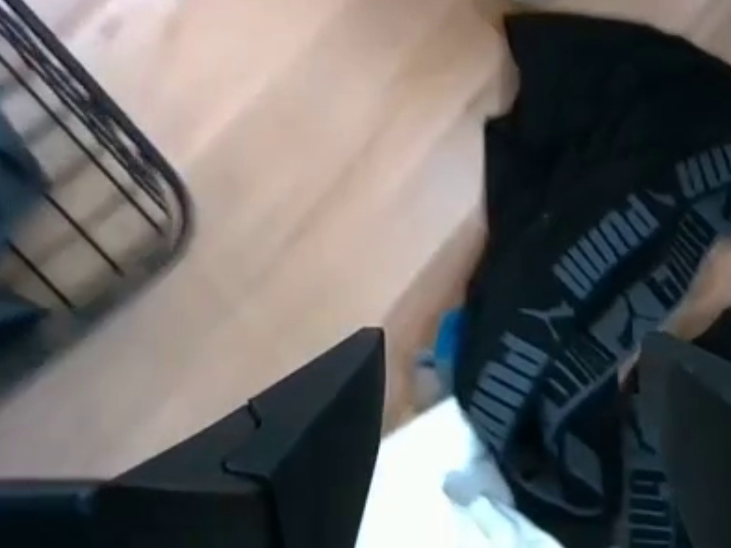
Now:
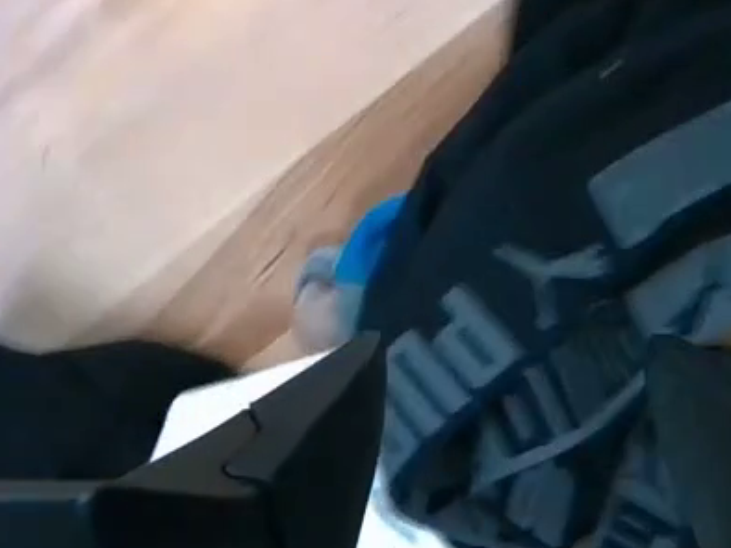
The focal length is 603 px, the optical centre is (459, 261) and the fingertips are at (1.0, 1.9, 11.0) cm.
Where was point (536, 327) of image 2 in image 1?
[554, 339]
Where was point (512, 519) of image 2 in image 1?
[571, 471]
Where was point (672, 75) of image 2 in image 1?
[574, 212]
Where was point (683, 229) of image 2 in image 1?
[608, 286]
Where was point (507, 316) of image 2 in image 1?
[535, 341]
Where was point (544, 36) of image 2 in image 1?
[506, 212]
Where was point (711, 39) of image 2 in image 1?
[587, 192]
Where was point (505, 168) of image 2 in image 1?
[510, 273]
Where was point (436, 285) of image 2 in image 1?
[494, 333]
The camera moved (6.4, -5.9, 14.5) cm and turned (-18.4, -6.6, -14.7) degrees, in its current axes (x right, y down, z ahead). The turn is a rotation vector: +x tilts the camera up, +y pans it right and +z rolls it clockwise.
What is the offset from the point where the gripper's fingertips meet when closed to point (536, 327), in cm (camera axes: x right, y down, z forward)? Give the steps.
Same point in image 1: (554, 339)
Lens distortion: small
Without the rotation = (554, 339) rotated by (18.4, 6.6, 14.7) degrees = (629, 177)
Shift in y = 177 - 327 = -150 px
Pixels from centre = 177 - 261 = -84 px
Depth = (focal length × move down - pixels from centre × move ahead) / shift = (603 × (-5.9) - (-84) × 14.5) / (-150) = (-3557.7 - (-1218)) / (-150) = -2339.7 / (-150) = 15.6 cm
Right of the camera = (x - centre x) × depth / focal length = (536 - 459) × 15.6 / 603 = 2.0 cm
Down from the camera = (y - centre y) × depth / focal length = (327 - 261) × 15.6 / 603 = 1.7 cm
Offset = (right, down, depth) - fingertips = (2.0, 1.7, 15.6) - (1.0, 1.9, 11.0) = (1.0, -0.2, 4.6) cm
Between the fingers? no
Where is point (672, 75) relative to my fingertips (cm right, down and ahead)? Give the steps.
Same point in image 1: (574, 212)
Lens distortion: small
Without the rotation = (574, 212) rotated by (18.4, 6.6, 14.7) degrees = (696, 47)
Shift in y = 47 - 75 = -28 px
Pixels from centre = 47 - 261 = -214 px
Depth = (focal length × move down - pixels from centre × move ahead) / shift = (603 × (-5.9) - (-214) × 14.5) / (-28) = (-3557.7 - (-3103)) / (-28) = -454.7 / (-28) = 16.2 cm
Right of the camera = (x - centre x) × depth / focal length = (672 - 459) × 16.2 / 603 = 5.7 cm
Down from the camera = (y - centre y) × depth / focal length = (75 - 261) × 16.2 / 603 = -5.0 cm
Offset = (right, down, depth) - fingertips = (5.7, -5.0, 16.2) - (1.0, 1.9, 11.0) = (4.7, -6.9, 5.2) cm
Between the fingers? no
